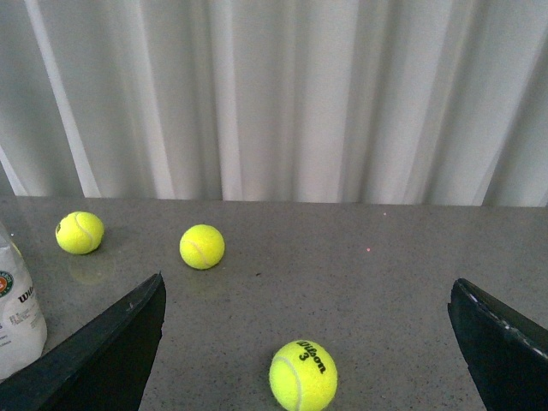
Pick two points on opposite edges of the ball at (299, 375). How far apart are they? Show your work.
Real size ≈ 6.4 cm
Edges: (269, 375), (336, 375)
Size in the image = 336 − 269 = 67 px
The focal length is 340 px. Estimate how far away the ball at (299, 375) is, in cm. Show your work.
Distance from the camera = focal length × real size ÷ size in the image = 340 × 6.4 ÷ 67 = 32.5 cm
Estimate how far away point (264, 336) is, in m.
0.419
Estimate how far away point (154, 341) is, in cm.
9.2
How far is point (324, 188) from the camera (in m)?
0.704
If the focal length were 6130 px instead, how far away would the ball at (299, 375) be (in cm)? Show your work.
Distance from the camera = focal length × real size ÷ size in the image = 6130 × 6.4 ÷ 67 = 585.6 cm
